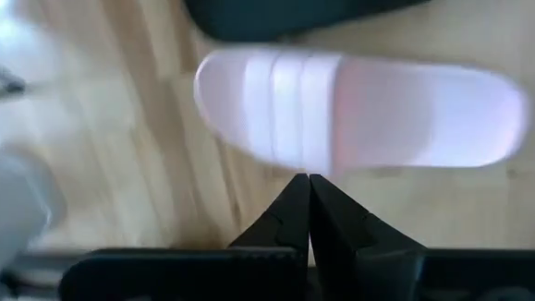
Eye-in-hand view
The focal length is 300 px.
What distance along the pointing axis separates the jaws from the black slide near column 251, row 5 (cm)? 15.3 cm
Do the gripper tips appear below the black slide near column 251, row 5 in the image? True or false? True
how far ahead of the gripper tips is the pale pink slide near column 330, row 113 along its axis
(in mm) 129 mm
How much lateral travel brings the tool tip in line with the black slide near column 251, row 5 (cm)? Left by 3.7 cm
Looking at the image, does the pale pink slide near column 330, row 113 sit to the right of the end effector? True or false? True
